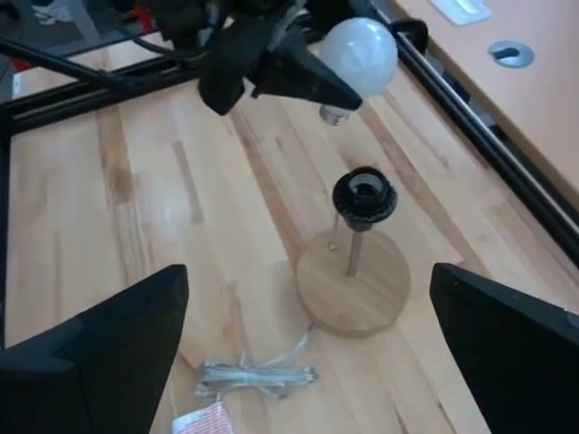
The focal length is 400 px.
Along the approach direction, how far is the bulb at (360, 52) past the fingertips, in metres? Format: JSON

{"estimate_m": 0.205}

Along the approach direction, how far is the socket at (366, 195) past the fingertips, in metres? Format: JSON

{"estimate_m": 0.217}

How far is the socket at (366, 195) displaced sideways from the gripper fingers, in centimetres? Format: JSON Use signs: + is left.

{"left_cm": -5.6}

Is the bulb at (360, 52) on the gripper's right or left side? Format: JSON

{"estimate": "right"}

